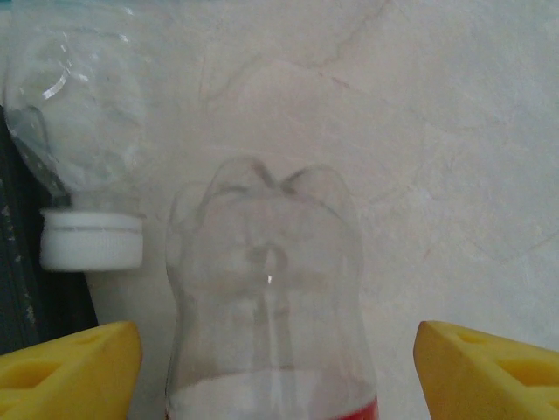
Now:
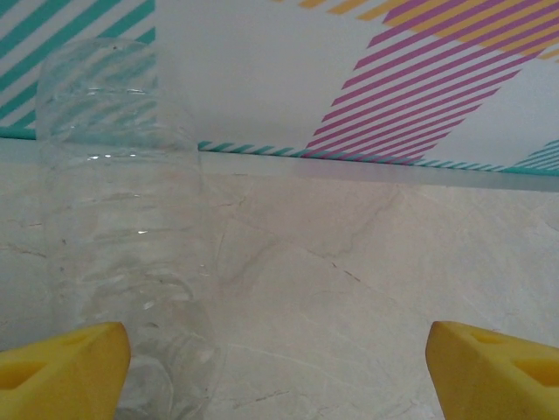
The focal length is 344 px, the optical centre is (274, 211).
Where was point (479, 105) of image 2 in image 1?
out of view
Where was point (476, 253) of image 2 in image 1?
[480, 51]
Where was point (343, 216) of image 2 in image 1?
[327, 28]
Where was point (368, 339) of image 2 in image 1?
[360, 136]
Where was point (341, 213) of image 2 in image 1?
[325, 25]
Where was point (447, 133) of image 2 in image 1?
out of view
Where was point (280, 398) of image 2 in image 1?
[276, 189]
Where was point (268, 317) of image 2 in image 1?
[257, 123]
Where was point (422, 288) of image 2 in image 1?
[417, 88]
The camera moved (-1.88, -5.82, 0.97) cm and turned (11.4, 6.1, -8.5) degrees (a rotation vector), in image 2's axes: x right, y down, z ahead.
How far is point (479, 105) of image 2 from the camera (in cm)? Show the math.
Same point in image 1: out of view, so can't triangulate
Depth ≈ 19.3 cm
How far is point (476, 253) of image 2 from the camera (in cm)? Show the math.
Same point in image 1: (480, 51)
Lens distortion: small
Corrected for the turn = (480, 51) rotated by (-11.4, -6.1, 8.5) degrees = (437, 160)
Shift in y = 160 − 253 = -93 px
Pixels from centre = 160 − 211 = -51 px
Depth = (focal length × move down − pixels from centre × move ahead) / shift = (344 × (-5.82) − (-51) × 0.97) / (-93) = (-2002.08 − (-49.47)) / (-93) = -1952.61 / (-93) = 21.0 cm
